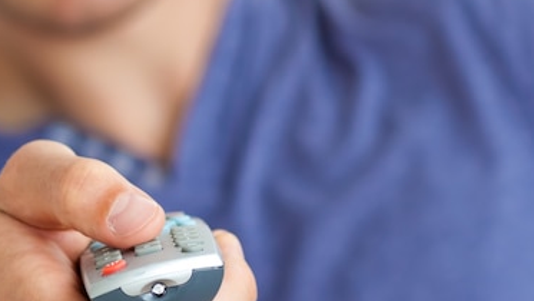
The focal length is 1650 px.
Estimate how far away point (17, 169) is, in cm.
64.5
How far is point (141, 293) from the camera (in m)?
0.596
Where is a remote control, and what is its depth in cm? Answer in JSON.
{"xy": [155, 275], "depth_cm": 59.4}
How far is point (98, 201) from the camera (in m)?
0.611
